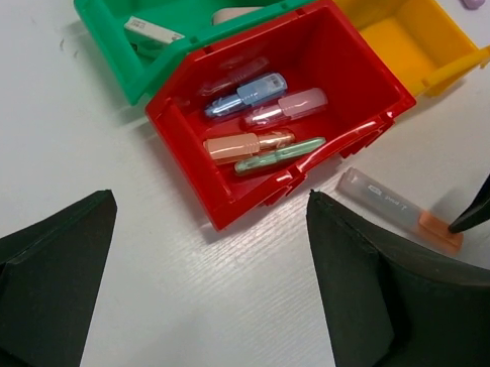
<question>Tell me which way, left or right, the TCP should go for the red square plastic bin located at (x=312, y=43).</question>
<answer>right</answer>
<question>fingertips to the red square plastic bin located at (x=312, y=43), forward component along the gripper's pointing direction only? No need to be exact.</question>
<answer>229 mm</answer>
<question>Do I correct left or right to get aligned with the yellow bin located at (x=421, y=45)?</question>
<answer>right</answer>
<question>How far away along the pointing direction is the yellow bin located at (x=421, y=45) from the gripper fingertips? No need to be exact.</question>
<answer>298 mm</answer>
